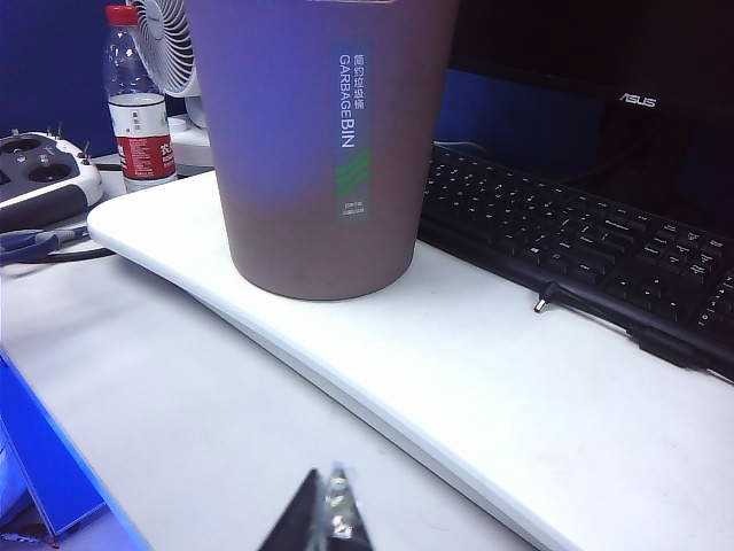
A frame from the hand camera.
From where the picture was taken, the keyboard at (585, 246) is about 46cm away.
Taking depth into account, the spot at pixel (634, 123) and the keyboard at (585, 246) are 14cm apart.
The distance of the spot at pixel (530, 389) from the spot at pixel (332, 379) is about 13cm.
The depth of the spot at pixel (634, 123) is 50cm.
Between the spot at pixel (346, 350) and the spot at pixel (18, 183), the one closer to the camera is the spot at pixel (346, 350).
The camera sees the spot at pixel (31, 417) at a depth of 38cm.
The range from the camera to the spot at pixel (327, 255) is 39cm.
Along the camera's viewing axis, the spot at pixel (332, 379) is 36cm out.
